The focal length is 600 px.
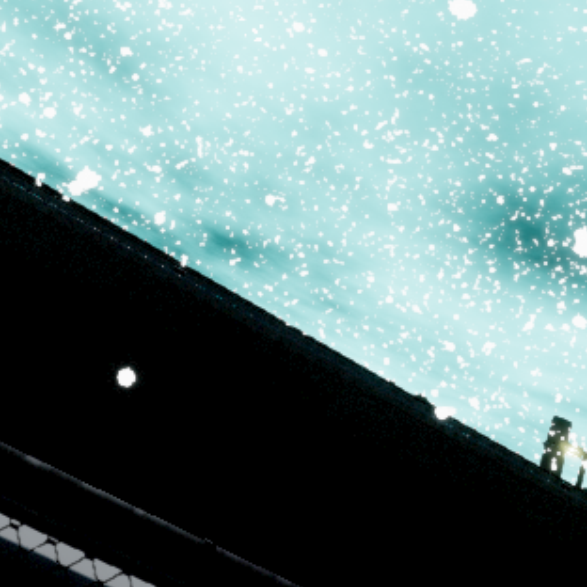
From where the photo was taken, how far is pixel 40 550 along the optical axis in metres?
8.68

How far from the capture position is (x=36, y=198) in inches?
242

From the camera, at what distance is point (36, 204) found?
20.1 feet

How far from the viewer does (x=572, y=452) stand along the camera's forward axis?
1398 inches

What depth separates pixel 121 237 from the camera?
6505mm

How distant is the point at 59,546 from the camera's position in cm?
931

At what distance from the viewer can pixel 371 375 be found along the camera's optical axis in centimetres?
752

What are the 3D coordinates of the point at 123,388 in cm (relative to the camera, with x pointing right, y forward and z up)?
(-180, 640, -91)

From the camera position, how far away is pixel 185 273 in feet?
22.1

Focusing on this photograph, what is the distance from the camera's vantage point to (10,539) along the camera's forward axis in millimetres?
8431

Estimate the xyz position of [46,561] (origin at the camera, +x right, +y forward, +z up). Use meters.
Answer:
(-3.28, 8.37, -3.35)
